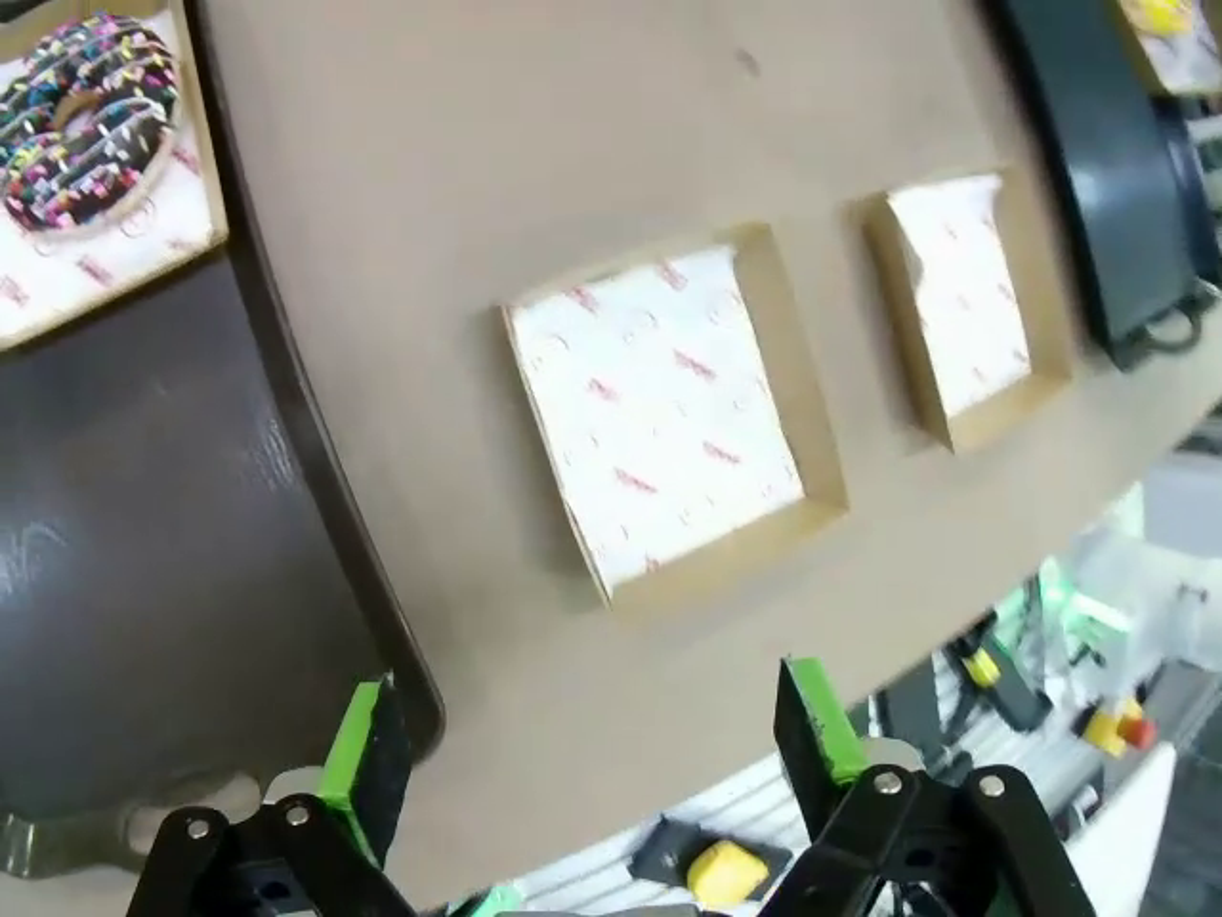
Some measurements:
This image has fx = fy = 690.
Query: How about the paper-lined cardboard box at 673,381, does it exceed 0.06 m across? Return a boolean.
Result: True
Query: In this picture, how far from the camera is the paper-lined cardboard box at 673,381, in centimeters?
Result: 31.8 cm.
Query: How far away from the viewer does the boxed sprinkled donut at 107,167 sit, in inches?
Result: 7.6 in.
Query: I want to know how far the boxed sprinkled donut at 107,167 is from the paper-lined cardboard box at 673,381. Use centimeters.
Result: 26.1 cm.
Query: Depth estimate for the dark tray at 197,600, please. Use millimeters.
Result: 256 mm.
